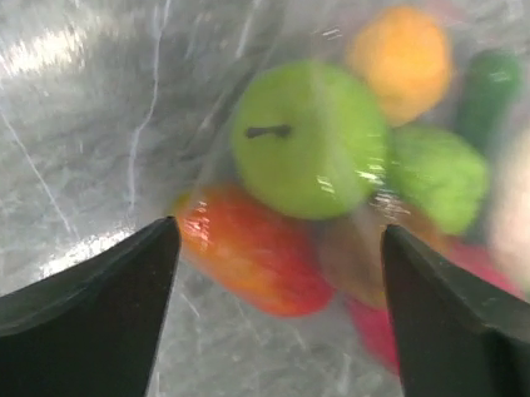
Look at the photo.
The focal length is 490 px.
If the robot shifts sideways to the camera's right, does it go toward or away from the orange @ (x=401, y=55)?

toward

Cropping steadily from the left border, which object starts losing pixels first: the orange @ (x=401, y=55) or the green apple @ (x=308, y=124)?

the green apple

